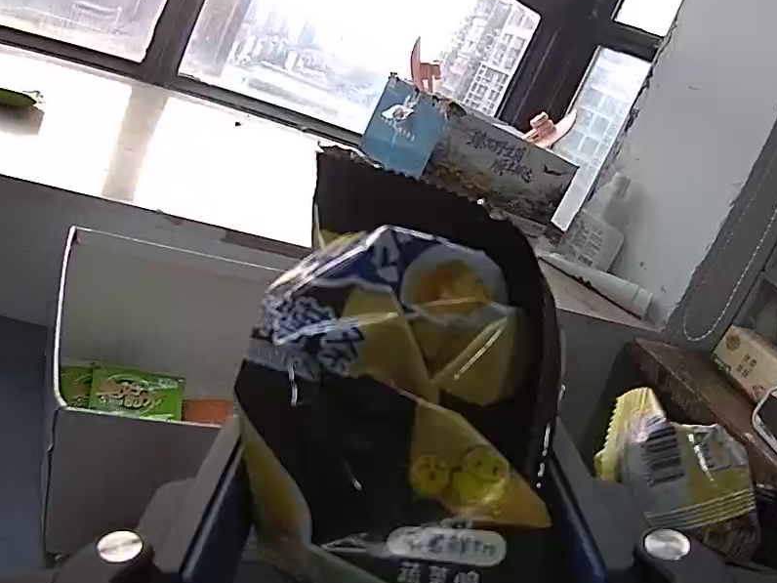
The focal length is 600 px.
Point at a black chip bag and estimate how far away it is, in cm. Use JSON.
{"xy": [396, 384], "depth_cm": 9.2}
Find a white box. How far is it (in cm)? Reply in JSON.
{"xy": [142, 305], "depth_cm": 45.9}
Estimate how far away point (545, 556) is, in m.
0.084
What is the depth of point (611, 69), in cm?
113.8
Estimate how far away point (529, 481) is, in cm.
9.1
